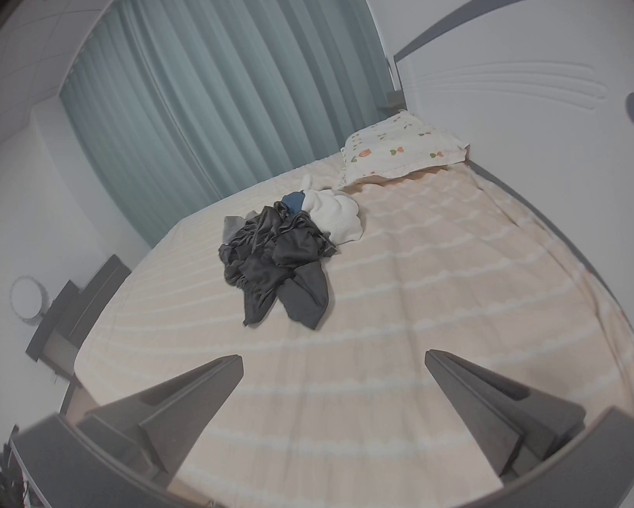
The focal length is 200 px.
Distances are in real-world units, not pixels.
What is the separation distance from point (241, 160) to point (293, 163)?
46.2cm

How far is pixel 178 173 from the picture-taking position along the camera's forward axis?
1688 millimetres

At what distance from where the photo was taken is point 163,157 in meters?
1.586

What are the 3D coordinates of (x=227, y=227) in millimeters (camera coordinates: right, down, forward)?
(-281, -83, 602)

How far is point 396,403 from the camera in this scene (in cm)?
19.7

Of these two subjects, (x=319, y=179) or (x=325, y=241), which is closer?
(x=325, y=241)

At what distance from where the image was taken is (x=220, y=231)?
905 millimetres

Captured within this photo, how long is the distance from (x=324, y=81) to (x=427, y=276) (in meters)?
1.515

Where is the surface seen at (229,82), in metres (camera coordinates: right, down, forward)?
(-0.675, -1.285, 1.160)

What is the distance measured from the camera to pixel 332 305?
1.158ft

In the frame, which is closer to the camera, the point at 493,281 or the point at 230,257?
the point at 493,281

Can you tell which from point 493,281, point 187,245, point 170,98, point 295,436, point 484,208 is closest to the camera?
point 295,436

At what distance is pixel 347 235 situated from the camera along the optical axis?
0.457m

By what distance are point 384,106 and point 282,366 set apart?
1.531 m

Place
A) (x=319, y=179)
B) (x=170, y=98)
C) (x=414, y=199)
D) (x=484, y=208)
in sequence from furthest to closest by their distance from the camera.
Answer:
(x=170, y=98) > (x=319, y=179) > (x=414, y=199) > (x=484, y=208)

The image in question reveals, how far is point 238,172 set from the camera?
1664mm

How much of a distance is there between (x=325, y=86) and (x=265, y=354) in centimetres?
161.3

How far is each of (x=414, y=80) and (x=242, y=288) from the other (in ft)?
3.511

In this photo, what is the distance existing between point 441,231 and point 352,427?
38.0 centimetres

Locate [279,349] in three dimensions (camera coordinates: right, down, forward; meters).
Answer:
(-0.066, 0.164, 0.324)

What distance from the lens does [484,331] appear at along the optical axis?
20.8 cm

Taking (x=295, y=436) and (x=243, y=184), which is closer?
(x=295, y=436)

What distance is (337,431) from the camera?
0.196 metres
